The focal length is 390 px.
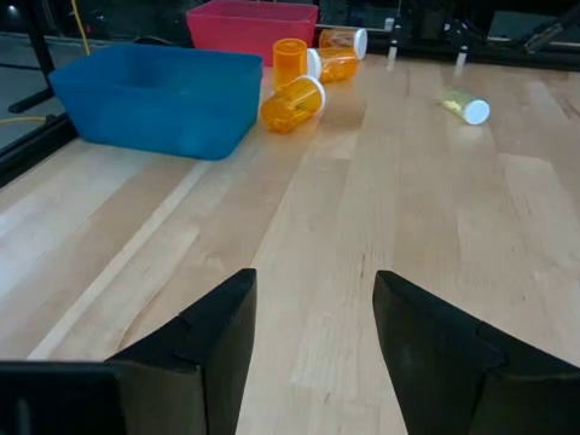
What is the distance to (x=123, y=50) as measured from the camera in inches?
17.95

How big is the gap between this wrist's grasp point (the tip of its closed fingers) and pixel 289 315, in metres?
0.134

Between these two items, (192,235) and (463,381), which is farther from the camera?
(192,235)

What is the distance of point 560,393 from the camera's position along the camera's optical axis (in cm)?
4.4

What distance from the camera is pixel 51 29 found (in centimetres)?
354.4

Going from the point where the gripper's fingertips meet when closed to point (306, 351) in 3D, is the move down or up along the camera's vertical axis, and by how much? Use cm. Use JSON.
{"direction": "down", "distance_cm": 5.4}

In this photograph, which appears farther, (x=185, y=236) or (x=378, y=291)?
(x=185, y=236)

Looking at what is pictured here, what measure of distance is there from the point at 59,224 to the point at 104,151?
0.115 metres

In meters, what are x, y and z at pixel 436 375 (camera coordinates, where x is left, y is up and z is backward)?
(-0.027, -0.029, -0.071)

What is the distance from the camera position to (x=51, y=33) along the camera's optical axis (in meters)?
3.562

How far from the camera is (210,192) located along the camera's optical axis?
33.8cm

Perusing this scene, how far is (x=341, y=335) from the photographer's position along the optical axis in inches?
8.92

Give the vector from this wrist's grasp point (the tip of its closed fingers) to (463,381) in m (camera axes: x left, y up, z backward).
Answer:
(-0.020, -0.006, 0.046)

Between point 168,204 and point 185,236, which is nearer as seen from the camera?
point 185,236

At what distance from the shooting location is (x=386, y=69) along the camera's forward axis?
0.605m

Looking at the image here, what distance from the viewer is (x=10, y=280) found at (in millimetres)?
254

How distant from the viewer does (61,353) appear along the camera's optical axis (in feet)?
0.699

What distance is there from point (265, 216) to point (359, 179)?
10.0 centimetres

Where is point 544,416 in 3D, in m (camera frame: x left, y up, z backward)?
(-0.030, -0.024, -0.047)

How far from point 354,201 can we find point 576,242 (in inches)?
6.63

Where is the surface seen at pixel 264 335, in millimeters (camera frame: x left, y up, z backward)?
(15, -68, -225)

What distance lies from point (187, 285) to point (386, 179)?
202 mm

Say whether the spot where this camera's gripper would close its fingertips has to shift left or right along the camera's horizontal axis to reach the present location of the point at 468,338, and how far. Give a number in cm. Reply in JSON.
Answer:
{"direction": "right", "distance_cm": 2.3}

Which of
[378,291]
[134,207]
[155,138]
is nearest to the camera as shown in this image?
[378,291]

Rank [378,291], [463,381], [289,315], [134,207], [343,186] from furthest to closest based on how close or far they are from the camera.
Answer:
1. [343,186]
2. [134,207]
3. [289,315]
4. [378,291]
5. [463,381]

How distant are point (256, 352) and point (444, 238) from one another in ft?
0.546

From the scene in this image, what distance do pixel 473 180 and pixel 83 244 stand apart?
333 mm
